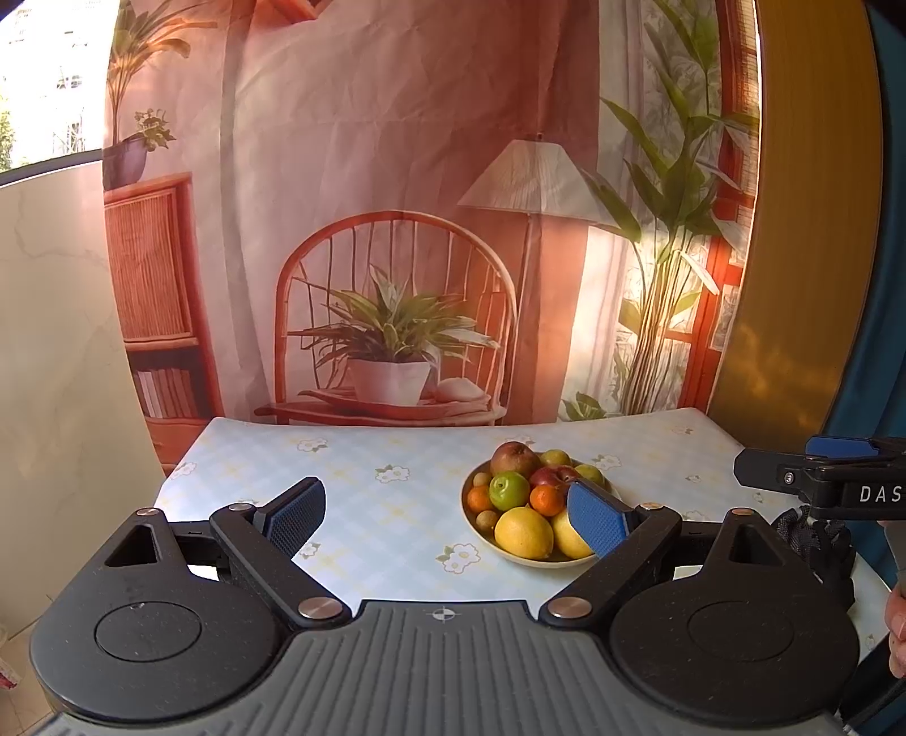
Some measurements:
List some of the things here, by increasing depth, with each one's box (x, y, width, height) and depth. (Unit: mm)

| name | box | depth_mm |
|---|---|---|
| yellow fruit | [494, 507, 60, 53] | 395 |
| yellow fruit | [550, 509, 43, 50] | 396 |
| bowl | [460, 459, 160, 111] | 405 |
| orange fruit | [529, 485, 36, 32] | 411 |
| green apple | [489, 471, 42, 41] | 436 |
| brown round fruit | [475, 510, 24, 24] | 437 |
| red apple | [529, 465, 52, 23] | 454 |
| orange fruit | [466, 485, 28, 29] | 464 |
| green apple | [575, 464, 30, 23] | 485 |
| brown round fruit | [490, 442, 51, 38] | 494 |
| green apple | [539, 449, 33, 18] | 515 |

